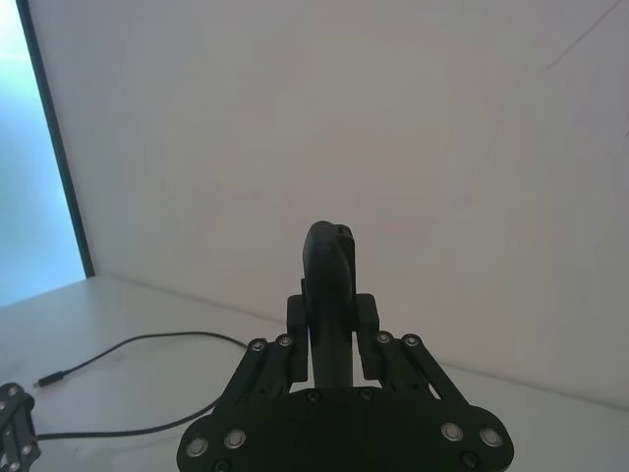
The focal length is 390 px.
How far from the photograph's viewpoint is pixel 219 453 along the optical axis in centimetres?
9.6

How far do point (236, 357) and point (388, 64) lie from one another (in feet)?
1.477

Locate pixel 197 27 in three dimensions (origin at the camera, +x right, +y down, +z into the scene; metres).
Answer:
(-0.190, -0.333, 0.610)

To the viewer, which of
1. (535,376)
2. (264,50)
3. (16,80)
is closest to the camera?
(535,376)

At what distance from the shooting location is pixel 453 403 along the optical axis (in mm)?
109

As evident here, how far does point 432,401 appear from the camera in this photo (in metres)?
0.110

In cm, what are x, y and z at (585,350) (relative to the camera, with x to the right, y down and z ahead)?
(30.9, 13.2, 43.9)

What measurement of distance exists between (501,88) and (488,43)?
0.163 ft

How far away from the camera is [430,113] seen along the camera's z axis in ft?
1.521

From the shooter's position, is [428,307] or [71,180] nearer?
[428,307]

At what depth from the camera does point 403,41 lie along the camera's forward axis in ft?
1.497

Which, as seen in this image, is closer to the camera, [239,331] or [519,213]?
[519,213]

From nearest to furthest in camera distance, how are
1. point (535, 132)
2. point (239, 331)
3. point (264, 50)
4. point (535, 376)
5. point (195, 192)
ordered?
point (535, 132), point (535, 376), point (264, 50), point (239, 331), point (195, 192)

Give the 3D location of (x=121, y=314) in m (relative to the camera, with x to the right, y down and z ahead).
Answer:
(-0.366, 0.147, 0.721)

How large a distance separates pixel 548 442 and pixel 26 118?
1147 mm

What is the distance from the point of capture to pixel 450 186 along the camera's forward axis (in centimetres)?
47.4

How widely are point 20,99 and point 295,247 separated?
765 mm

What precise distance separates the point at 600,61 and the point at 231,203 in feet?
1.765

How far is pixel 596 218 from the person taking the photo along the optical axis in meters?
0.400

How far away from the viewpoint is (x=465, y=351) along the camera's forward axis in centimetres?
52.3

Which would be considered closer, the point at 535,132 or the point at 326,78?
the point at 535,132

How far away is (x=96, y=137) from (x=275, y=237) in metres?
0.511

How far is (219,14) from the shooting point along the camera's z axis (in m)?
0.581
